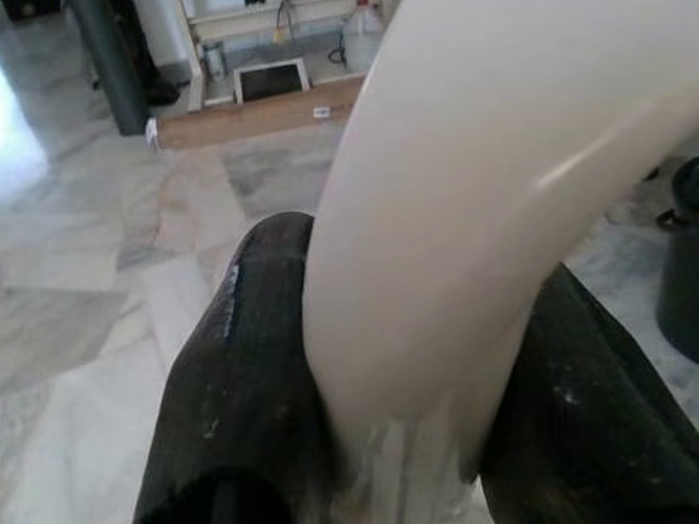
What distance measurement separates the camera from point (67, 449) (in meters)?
0.933

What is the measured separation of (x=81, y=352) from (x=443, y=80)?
1.174 m

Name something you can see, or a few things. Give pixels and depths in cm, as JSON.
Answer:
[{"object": "dustpan handle", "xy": [469, 209], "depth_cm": 6.8}]

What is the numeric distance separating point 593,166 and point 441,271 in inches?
0.81

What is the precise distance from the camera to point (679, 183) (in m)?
0.905

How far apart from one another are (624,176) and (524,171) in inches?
0.48

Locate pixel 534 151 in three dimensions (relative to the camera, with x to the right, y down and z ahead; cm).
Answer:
(2.0, -1.2, 6.3)

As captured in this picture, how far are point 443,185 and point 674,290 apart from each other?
3.285ft

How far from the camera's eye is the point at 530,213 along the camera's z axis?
0.220ft

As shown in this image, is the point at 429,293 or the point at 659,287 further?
the point at 659,287

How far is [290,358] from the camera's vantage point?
6.3 centimetres

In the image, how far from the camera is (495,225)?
6.8 centimetres

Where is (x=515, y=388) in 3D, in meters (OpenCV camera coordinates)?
(0.019, 0.014, 0.067)

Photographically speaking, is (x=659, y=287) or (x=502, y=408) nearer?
(x=502, y=408)

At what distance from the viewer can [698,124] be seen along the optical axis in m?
0.066

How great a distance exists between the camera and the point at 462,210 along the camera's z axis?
0.068 metres

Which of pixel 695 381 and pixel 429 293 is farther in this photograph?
pixel 695 381

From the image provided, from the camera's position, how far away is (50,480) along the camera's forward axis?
2.930 feet
